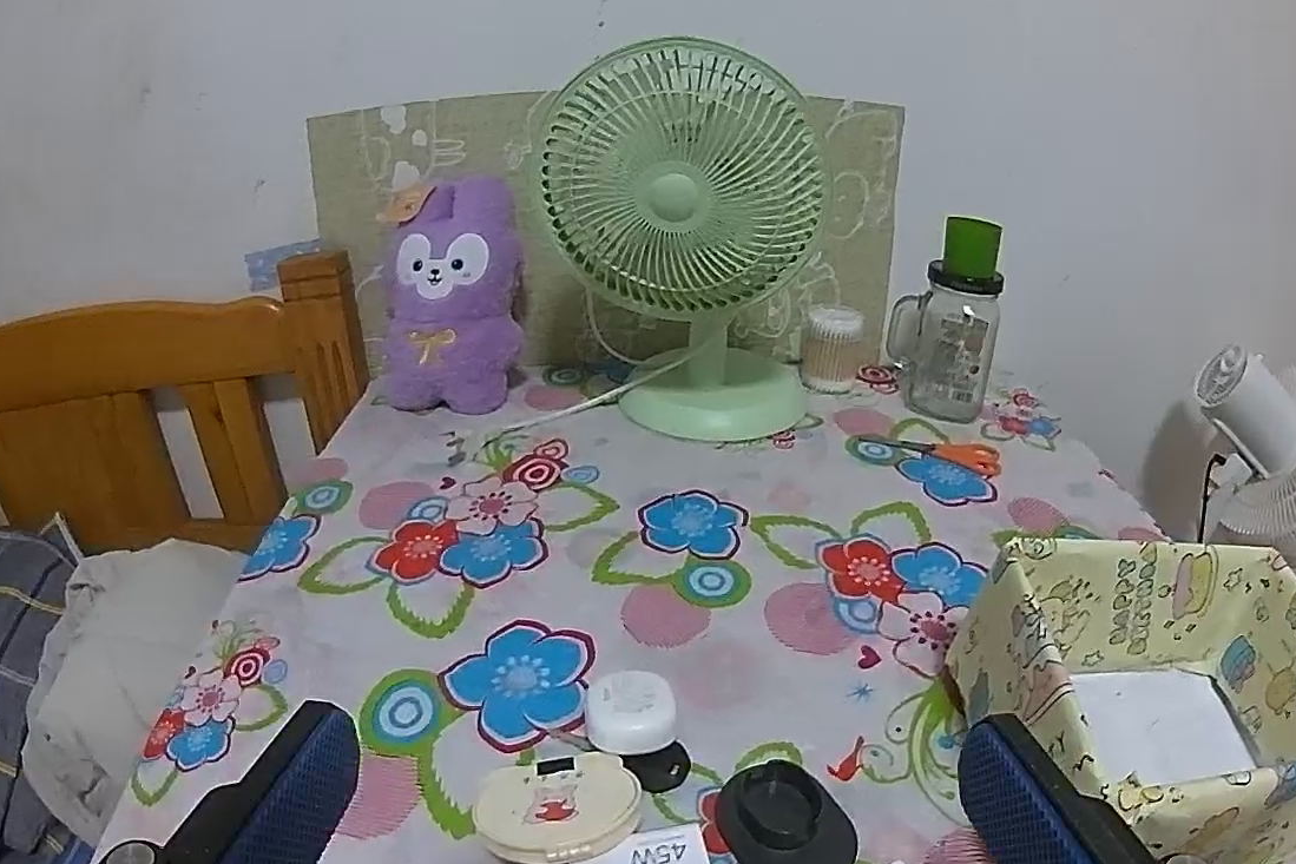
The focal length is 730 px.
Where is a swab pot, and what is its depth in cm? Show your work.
Pixel: (833, 350)
Edge pixels: (833, 393), (837, 307)
Apparent size = √((837 − 833)² + (393 − 307)²) = 86 px
Physical size ≈ 8.4 cm
Distance from the camera = focal length × physical size ÷ apparent size = 730 × 8.4 ÷ 86 = 71.3 cm
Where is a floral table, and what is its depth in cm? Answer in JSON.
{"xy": [648, 551], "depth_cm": 47.7}
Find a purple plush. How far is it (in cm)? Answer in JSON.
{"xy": [453, 297], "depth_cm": 61.0}
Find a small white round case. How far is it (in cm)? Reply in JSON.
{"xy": [632, 712], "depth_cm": 33.0}
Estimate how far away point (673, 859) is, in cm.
26.4
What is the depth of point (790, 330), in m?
0.743
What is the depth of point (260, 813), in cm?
7.5
